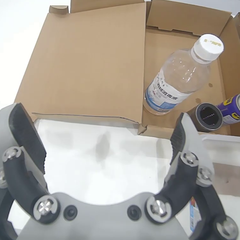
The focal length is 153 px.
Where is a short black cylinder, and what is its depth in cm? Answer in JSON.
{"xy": [208, 116], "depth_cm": 27.1}
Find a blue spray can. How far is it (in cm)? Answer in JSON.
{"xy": [237, 109], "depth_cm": 24.1}
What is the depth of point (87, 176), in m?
0.285
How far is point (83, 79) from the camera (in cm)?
31.9
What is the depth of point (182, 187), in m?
0.071
